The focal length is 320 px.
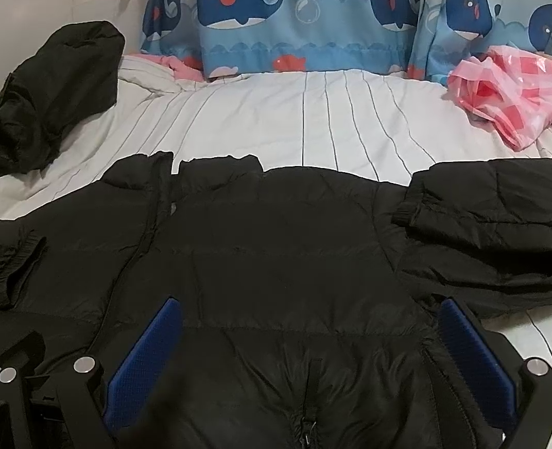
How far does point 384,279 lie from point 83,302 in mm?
258

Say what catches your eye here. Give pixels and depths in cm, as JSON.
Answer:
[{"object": "pocket zip", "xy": [307, 433], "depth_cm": 14.9}, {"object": "pink checked bag", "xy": [511, 95], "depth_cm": 53.3}]

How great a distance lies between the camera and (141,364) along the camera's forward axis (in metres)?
0.084

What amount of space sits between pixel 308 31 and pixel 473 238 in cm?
83.5

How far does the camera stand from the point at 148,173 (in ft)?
1.350

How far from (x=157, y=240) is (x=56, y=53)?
23.19 inches

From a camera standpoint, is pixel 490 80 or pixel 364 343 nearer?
pixel 364 343

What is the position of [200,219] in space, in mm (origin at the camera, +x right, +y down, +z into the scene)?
(-84, -5, 345)

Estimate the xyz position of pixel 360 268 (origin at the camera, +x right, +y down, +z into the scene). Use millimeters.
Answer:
(72, 39, 264)

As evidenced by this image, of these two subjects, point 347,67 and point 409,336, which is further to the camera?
point 347,67

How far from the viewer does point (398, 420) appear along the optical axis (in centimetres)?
14.3

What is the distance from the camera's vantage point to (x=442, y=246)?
0.270 m

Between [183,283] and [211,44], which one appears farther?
[211,44]

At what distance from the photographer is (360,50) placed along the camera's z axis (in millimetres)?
859

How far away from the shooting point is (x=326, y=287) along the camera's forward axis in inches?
9.66

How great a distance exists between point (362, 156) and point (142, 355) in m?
0.487

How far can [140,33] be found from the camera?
85.8cm

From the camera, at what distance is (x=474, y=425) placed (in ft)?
0.403
